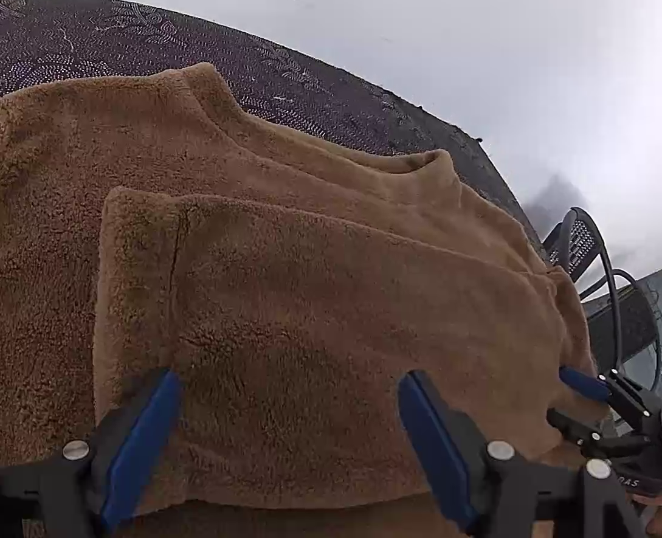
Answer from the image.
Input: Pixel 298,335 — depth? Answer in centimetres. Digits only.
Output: 14.6
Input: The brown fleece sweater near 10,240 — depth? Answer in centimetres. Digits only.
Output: 10.0
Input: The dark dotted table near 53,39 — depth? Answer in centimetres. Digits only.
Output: 19.2
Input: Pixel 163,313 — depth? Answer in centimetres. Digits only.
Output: 11.3
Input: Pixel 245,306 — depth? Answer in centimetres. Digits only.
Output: 13.9
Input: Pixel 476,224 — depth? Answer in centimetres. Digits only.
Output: 33.6
